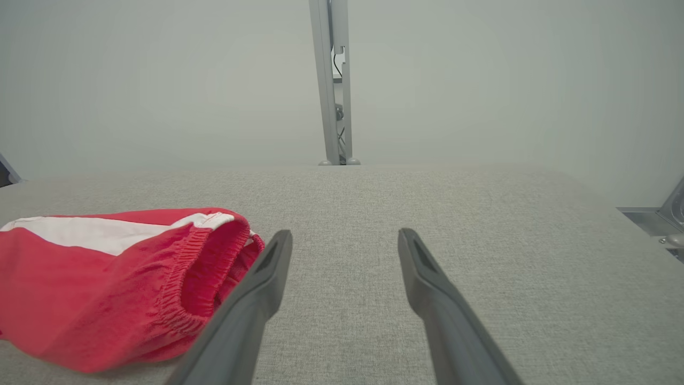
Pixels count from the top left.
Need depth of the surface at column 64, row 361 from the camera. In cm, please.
15.3 cm
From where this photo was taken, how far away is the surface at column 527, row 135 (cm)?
65.3 cm
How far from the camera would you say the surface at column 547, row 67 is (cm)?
55.8 cm
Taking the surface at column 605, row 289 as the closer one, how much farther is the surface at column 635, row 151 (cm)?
43.6 cm
